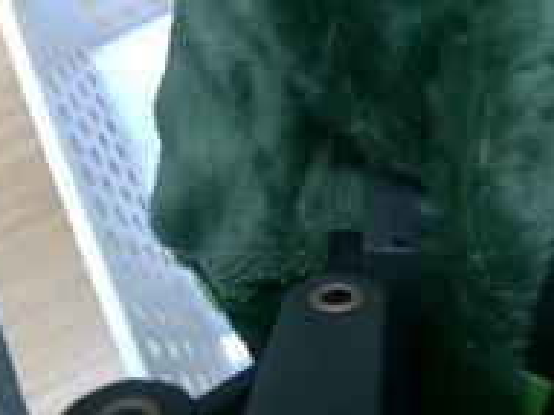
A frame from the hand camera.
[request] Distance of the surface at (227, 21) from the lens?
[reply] 13 centimeters
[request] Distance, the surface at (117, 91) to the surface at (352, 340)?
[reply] 28 centimeters
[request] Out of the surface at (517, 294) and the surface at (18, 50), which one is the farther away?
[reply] the surface at (18, 50)
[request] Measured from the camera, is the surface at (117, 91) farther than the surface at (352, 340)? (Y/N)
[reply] Y
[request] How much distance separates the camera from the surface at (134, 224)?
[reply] 27 centimeters
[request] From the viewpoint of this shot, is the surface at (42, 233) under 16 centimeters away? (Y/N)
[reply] N
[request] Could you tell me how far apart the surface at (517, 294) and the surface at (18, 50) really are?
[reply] 23 centimeters
